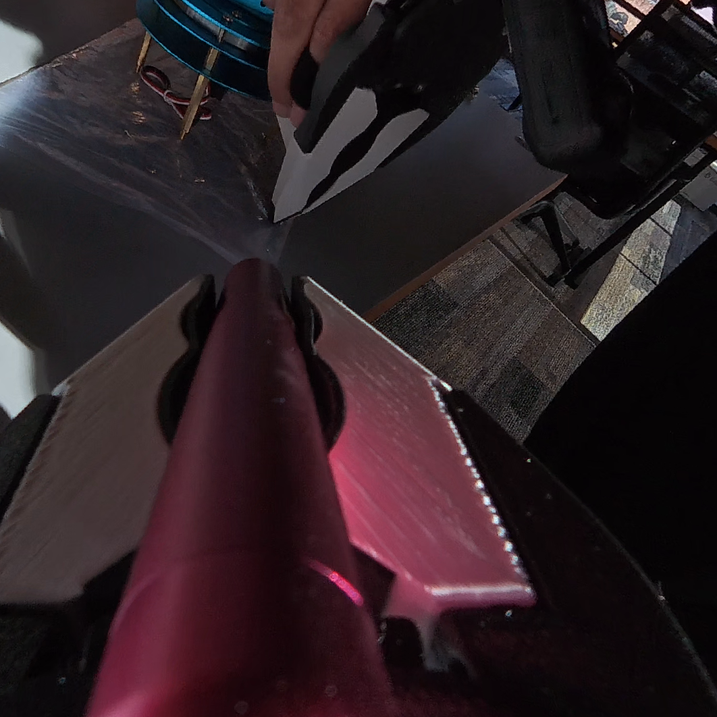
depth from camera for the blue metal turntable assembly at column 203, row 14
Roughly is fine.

Approx. 27 cm

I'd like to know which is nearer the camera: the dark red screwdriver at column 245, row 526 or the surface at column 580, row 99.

The dark red screwdriver at column 245, row 526

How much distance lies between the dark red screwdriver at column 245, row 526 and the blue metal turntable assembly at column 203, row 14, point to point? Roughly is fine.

Approx. 30 cm

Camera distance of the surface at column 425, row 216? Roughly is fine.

Approx. 45 cm

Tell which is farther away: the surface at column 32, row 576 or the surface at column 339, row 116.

The surface at column 339, row 116

